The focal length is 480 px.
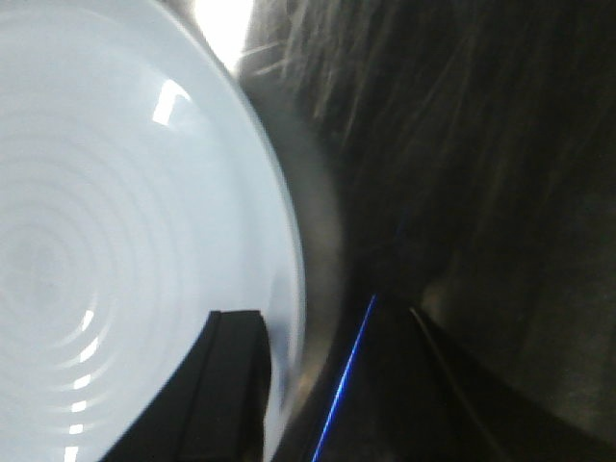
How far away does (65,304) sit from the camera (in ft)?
0.514

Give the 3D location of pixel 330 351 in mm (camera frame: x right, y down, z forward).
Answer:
(7, 40, 139)

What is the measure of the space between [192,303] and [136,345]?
0.079 feet

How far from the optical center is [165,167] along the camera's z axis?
0.144 meters

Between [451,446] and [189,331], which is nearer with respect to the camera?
[451,446]

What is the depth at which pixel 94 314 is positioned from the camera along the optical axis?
0.154 metres

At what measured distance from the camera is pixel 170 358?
146mm

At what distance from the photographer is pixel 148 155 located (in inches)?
5.70

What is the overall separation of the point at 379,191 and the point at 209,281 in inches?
2.22

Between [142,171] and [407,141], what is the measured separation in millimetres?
79

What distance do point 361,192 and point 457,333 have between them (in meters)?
0.046

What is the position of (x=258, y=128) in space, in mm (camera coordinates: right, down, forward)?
(-14, -25, 137)

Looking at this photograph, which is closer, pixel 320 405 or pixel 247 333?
pixel 247 333

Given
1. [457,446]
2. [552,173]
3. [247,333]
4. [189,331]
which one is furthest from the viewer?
[189,331]

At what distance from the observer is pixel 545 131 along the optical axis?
122 millimetres

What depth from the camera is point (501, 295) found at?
4.96 inches

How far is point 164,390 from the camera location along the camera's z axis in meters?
0.083

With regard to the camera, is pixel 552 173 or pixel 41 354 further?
pixel 41 354

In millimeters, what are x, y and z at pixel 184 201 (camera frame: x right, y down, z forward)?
(-37, -4, 143)

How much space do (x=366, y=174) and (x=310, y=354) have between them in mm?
55

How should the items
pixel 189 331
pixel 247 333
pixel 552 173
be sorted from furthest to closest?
1. pixel 189 331
2. pixel 552 173
3. pixel 247 333

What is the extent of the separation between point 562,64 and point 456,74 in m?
0.025

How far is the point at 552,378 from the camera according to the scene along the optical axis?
0.405 feet
